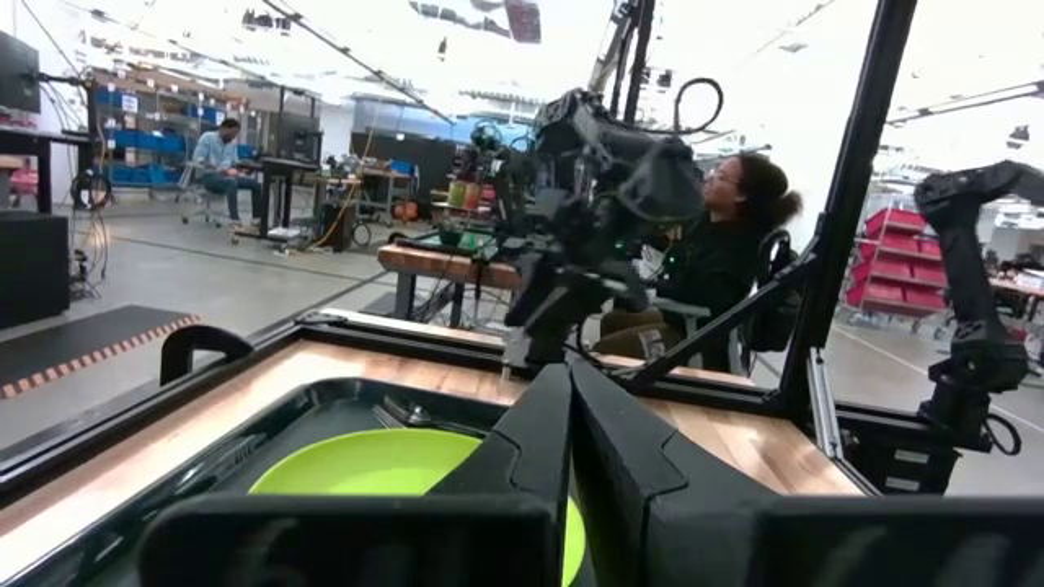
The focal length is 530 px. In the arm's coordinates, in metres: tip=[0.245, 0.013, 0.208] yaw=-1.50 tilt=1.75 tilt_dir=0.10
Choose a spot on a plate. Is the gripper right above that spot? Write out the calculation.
Plate: pixel (393, 462)
Spot straight below the gripper: below the image
Error right in the image ≈ -0.103 m
Error up in the image ≈ 0.342 m
Image right, in the arm's axes = (cos(yaw), sin(yaw)) = (cos(-1.50), sin(-1.50)) = (0.071, -0.997)
Image up, in the arm's axes = (-sin(yaw), cos(yaw)) = (0.997, 0.071)
Move = error right · image right + error up · image up = -0.103 · (0.071, -0.997) + 0.342 · (0.997, 0.071) = (0.334, 0.127) m
New position = tip + move = (0.245, 0.013) + (0.334, 0.127) = (0.579, 0.140) m
Distance to move = √(0.334² + 0.127²) = 0.357 m
Lined up (within 0.02 m)? 0.357 ≥ 0.02, so no
